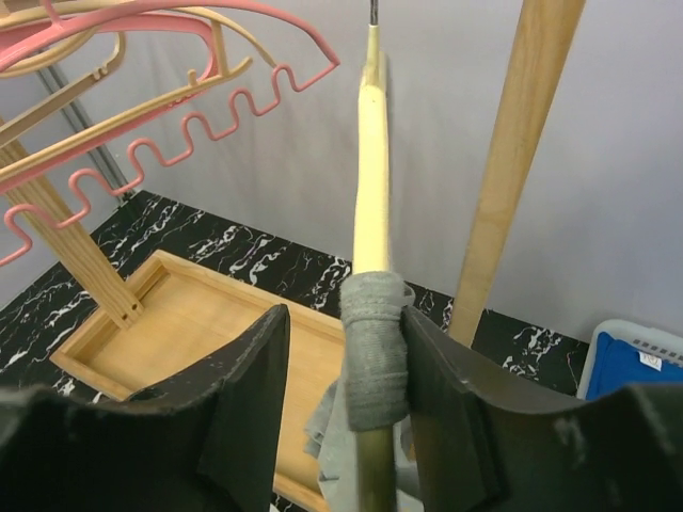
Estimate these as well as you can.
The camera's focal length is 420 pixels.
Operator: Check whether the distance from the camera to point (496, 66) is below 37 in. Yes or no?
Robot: Yes.
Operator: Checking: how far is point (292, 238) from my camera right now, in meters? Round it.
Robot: 0.80 m.
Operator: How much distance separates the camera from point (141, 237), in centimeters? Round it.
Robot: 83 cm.
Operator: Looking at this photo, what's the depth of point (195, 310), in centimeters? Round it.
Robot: 70 cm.
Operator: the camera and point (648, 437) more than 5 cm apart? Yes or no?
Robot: No.
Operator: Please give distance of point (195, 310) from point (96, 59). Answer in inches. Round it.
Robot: 17 in.
